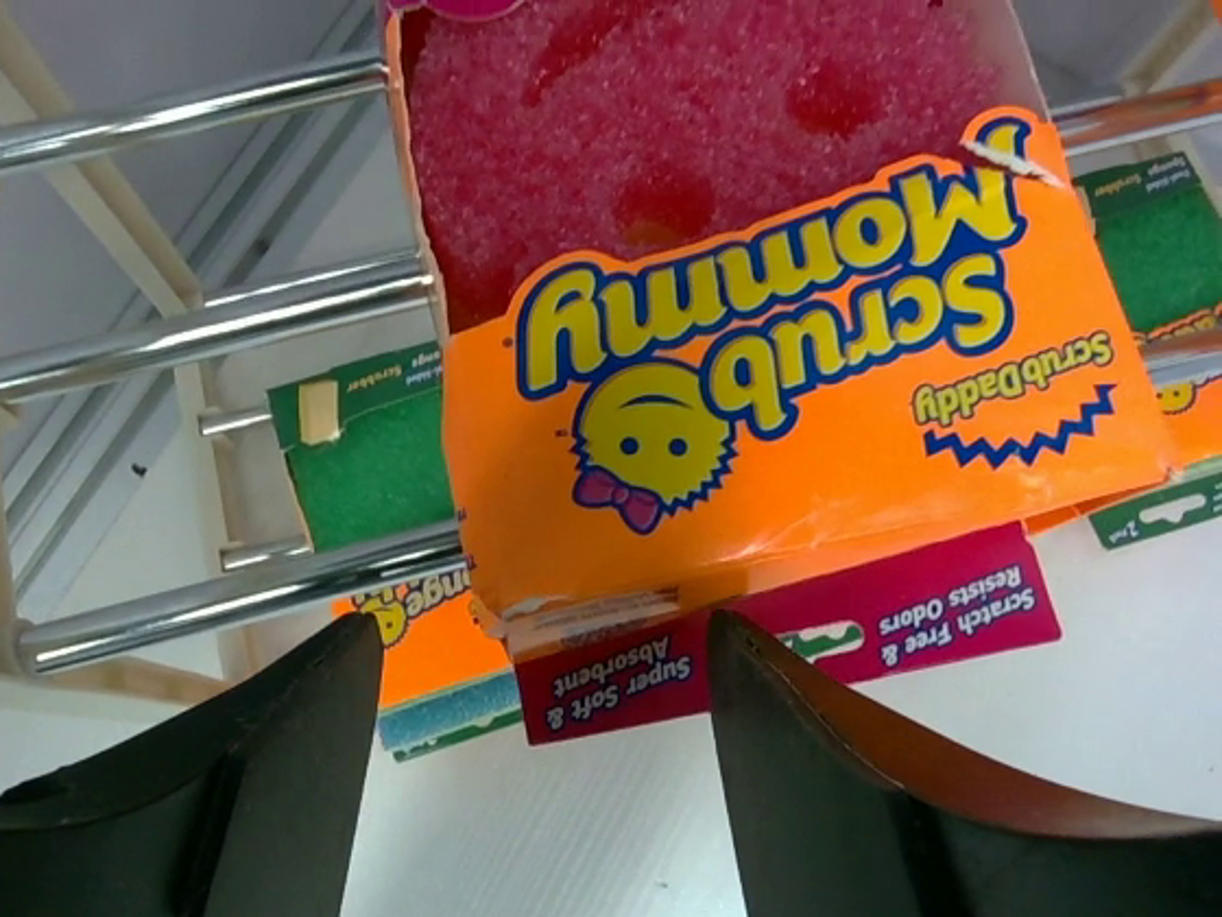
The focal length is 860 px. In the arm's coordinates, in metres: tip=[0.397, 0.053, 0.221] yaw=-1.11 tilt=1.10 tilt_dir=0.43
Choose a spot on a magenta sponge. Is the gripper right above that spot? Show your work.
Magenta sponge: at (627, 129)
Spot straight below the gripper: (540, 635)
Offset right in the picture ≈ 0.013 m
Offset up in the picture ≈ 0.081 m
Picture right, in the arm's axes = (cos(yaw), sin(yaw)) = (cos(-1.11), sin(-1.11)) = (0.445, -0.896)
Picture up, in the arm's axes = (-sin(yaw), cos(yaw)) = (0.896, 0.445)
Move = offset right × picture right + offset up × picture up = 0.013 × (0.445, -0.896) + 0.081 × (0.896, 0.445) = (0.078, 0.024) m
Goal = tip + move = (0.397, 0.053) + (0.078, 0.024) = (0.475, 0.077) m
Length of the move = √(0.078² + 0.024²) = 0.082 m
Lined up (within 0.02 m)? 0.082 ≥ 0.02, so no
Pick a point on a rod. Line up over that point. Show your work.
Rod: at (40, 143)
Spot straight below the gripper: (540, 635)
Offset right in the picture ≈ -0.111 m
Offset up in the picture ≈ 0.111 m
Picture right, in the arm's axes = (cos(yaw), sin(yaw)) = (cos(-1.11), sin(-1.11)) = (0.445, -0.896)
Picture up, in the arm's axes = (-sin(yaw), cos(yaw)) = (0.896, 0.445)
Move = offset right × picture right + offset up × picture up = -0.111 × (0.445, -0.896) + 0.111 × (0.896, 0.445) = (0.050, 0.149) m
Goal = tip + move = (0.397, 0.053) + (0.050, 0.149) = (0.447, 0.202) m
Length of the move = √(0.050² + 0.149²) = 0.157 m
Lined up to begin with (within 0.02 m)? 0.157 ≥ 0.02, so no
